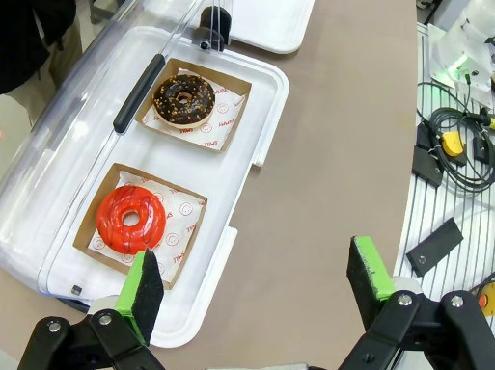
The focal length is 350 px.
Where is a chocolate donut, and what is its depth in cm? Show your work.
Location: (185, 97)
Endpoints: (153, 101), (214, 101)
Apparent size = 214 - 153 = 61 px
Physical size: about 9.2 cm
Distance from the camera = focal length * physical size / apparent size = 350 * 9.2 / 61 = 52.8 cm
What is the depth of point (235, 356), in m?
0.403
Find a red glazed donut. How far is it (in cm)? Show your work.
Location: (124, 239)
Endpoints: (96, 220), (165, 220)
Apparent size = 165 - 96 = 69 px
Physical size: about 9.0 cm
Distance from the camera = focal length * physical size / apparent size = 350 * 9.0 / 69 = 45.7 cm
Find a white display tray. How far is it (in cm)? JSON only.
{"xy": [213, 174], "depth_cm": 50.5}
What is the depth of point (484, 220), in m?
0.647
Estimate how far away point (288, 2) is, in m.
0.695
